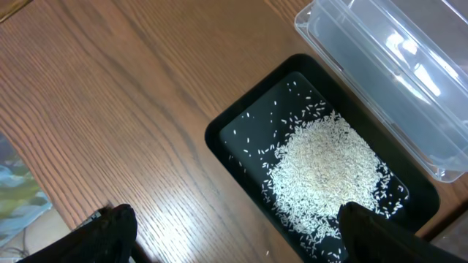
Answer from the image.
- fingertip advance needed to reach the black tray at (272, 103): 26.5 cm.
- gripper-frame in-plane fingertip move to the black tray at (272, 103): 5.4 cm to the right and 4.5 cm down.
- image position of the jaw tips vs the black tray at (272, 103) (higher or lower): Lower.
